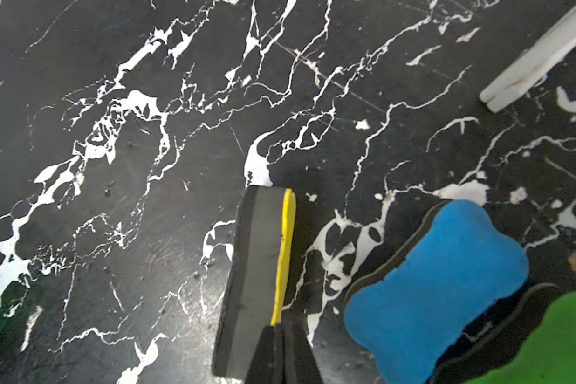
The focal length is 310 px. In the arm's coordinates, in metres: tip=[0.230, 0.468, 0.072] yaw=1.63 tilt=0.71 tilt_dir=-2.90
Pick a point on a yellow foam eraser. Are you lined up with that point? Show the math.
Yellow foam eraser: at (262, 266)
Going straight down, the gripper lands at: (286, 340)
Gap right in the picture ≈ -0.018 m
Gap up in the picture ≈ 0.017 m
Picture right, in the arm's axes = (cos(yaw), sin(yaw)) = (cos(1.63), sin(1.63)) = (-0.059, 0.998)
Picture up, in the arm's axes = (-sin(yaw), cos(yaw)) = (-0.998, -0.059)
Move = gap right * picture right + gap up * picture up = -0.018 * (-0.059, 0.998) + 0.017 * (-0.998, -0.059) = (-0.016, -0.019) m
Target = tip + move = (0.230, 0.468) + (-0.016, -0.019) = (0.214, 0.449) m
Length of the move = sqrt((-0.016)^2 + (-0.019)^2) = 0.025 m
Lined up (within 0.02 m)? 0.025 >= 0.02, so no
